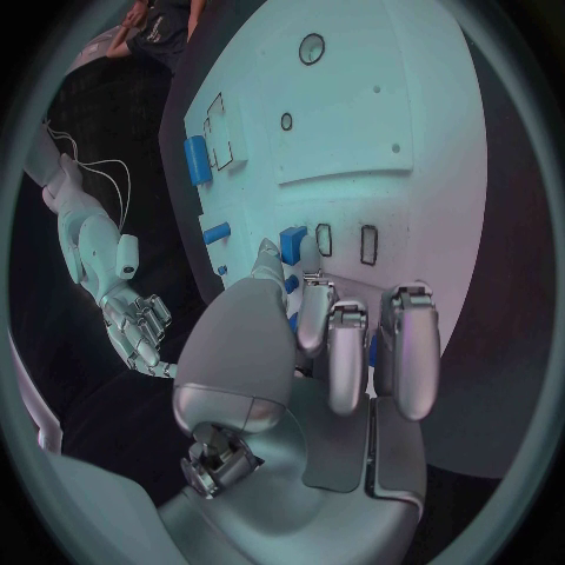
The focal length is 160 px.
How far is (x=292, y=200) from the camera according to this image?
0.141m

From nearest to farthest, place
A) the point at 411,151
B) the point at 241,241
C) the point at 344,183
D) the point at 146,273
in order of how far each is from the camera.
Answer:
the point at 411,151 → the point at 344,183 → the point at 241,241 → the point at 146,273

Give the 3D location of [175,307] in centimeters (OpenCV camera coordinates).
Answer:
(-70.2, 13.0, 88.7)

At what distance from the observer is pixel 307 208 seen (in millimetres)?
130

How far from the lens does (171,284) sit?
0.859 metres

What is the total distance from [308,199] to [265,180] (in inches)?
2.17

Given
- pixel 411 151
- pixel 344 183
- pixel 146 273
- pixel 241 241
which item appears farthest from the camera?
pixel 146 273

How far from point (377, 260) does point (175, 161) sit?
17.95 inches

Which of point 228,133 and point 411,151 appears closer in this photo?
point 411,151

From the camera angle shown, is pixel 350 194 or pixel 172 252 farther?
pixel 172 252

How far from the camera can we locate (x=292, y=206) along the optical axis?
13.9cm

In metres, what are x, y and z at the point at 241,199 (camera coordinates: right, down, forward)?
(-0.055, -0.085, 0.192)

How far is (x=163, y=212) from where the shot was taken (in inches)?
29.26

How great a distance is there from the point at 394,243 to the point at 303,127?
9.5 centimetres

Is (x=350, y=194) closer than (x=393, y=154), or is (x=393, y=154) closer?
(x=393, y=154)

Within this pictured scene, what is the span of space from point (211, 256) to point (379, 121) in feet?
1.028

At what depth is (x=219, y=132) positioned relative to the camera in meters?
0.143

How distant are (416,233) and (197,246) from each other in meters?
0.465

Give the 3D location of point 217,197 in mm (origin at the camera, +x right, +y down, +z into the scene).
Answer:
(-109, -110, 231)

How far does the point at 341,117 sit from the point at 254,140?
96mm

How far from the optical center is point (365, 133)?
76 mm

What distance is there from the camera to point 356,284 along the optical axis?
13.2 cm

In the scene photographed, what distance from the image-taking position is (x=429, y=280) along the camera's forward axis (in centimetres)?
8.9
